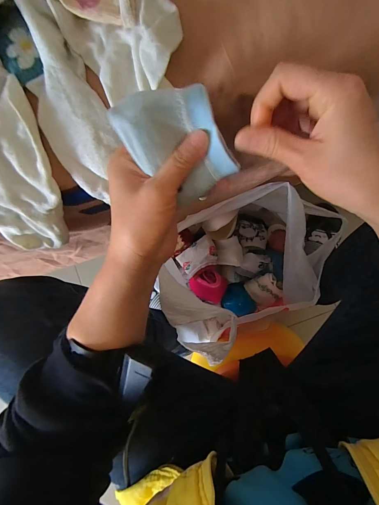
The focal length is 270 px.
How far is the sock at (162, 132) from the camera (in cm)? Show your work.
Edges: (148, 90), (197, 200)
Real span ≈ 9.2 cm
Span in the image = sqrt((197 - 148)^2 + (200 - 90)^2) = 120 px
Depth = focal length * real span / span in the image = 270 * 9.2 / 120 = 20.7 cm
